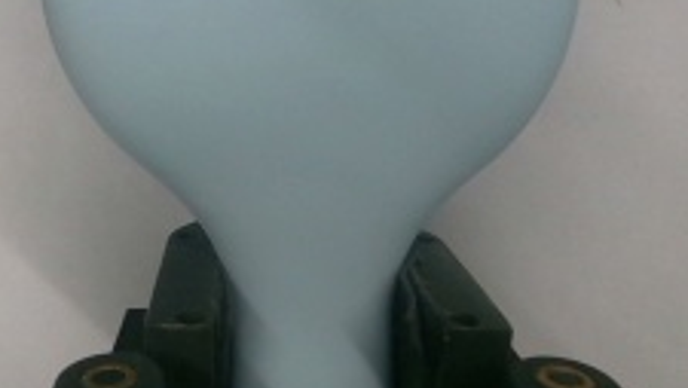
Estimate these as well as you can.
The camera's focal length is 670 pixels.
Q: How much distance separates the camera from the brush at pixel (310, 32)? Measure in m. Digits only.
A: 0.084
Q: What's the z-distance of the spot at (414, 328) from the camera? Measure in m. Digits only.
A: 0.084
Q: Distance from the spot at (423, 255) to the brush at pixel (310, 32)? Measure in m. Digits only.
A: 0.035
Q: I'd like the distance from the camera to the spot at (304, 343). Measure in m. Digits only.
A: 0.087
